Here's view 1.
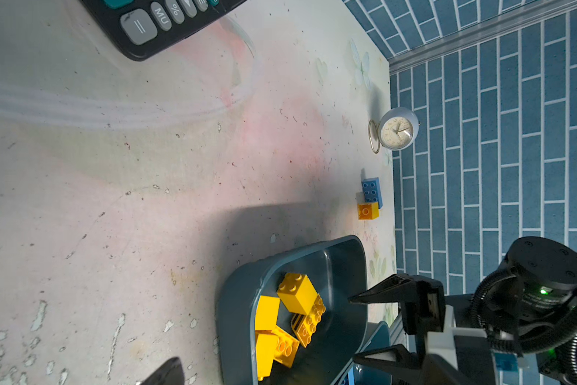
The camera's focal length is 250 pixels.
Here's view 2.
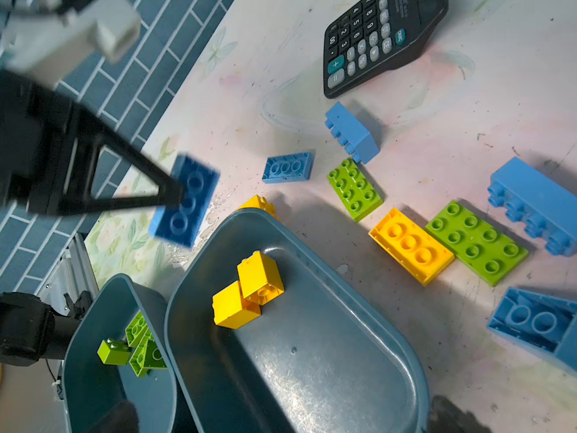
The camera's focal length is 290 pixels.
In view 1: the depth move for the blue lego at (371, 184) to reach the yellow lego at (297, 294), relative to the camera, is closer
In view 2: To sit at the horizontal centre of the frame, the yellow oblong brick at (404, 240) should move left.
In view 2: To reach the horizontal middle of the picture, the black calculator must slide left.
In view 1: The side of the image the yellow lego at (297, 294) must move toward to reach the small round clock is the right.
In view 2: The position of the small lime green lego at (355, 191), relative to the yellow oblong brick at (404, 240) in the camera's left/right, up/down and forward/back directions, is 1 inch to the left, 2 inches up and 2 inches forward.
